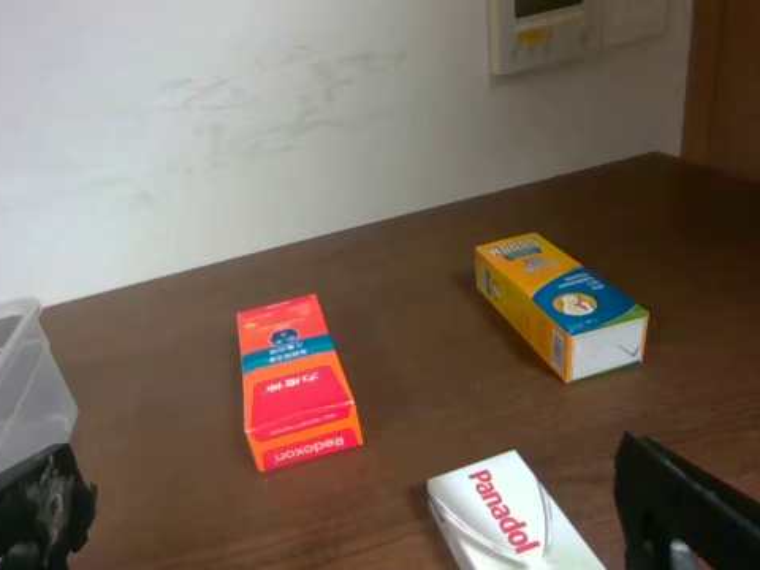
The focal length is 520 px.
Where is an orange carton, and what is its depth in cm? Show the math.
Location: (295, 388)
Endpoints: (242, 395), (342, 366)
Span in pixels = √((342 - 242)² + (395 - 366)²) = 104 px
Physical span ≈ 6.9 cm
Distance = focal length × physical span / span in pixels = 520 × 6.9 / 104 = 34.5 cm
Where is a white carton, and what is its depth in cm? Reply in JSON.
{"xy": [512, 515], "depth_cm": 24.3}
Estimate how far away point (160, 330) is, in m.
0.516
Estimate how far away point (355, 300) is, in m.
0.492
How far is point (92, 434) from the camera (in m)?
0.392
